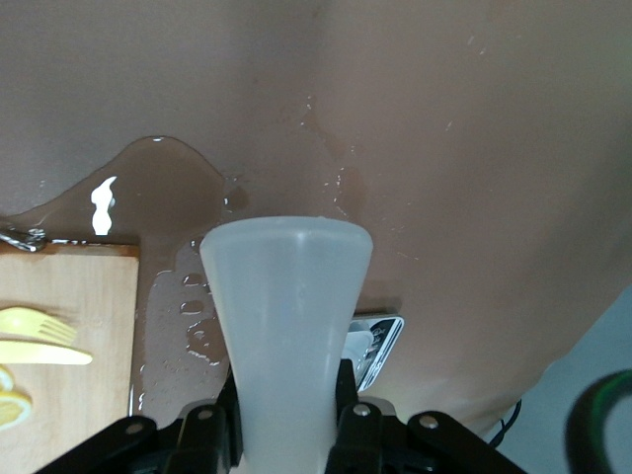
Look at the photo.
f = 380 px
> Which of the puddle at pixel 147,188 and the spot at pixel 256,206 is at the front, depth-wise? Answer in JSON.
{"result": "puddle at pixel 147,188"}
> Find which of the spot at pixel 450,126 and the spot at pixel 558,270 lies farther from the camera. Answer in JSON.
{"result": "spot at pixel 558,270"}
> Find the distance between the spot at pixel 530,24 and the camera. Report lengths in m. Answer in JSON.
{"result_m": 0.311}
